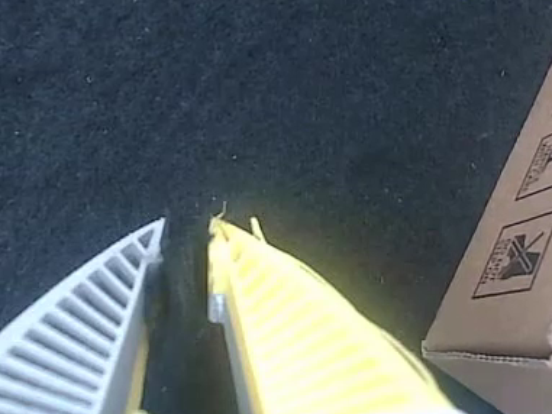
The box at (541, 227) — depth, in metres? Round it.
Approximately 0.17 m.
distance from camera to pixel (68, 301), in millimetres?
Approximately 103 mm.
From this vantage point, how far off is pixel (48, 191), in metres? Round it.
Approximately 0.16 m.
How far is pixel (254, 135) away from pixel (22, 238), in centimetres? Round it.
Approximately 7 cm.
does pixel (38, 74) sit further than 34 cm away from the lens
No.
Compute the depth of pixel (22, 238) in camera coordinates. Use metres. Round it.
Approximately 0.16 m.
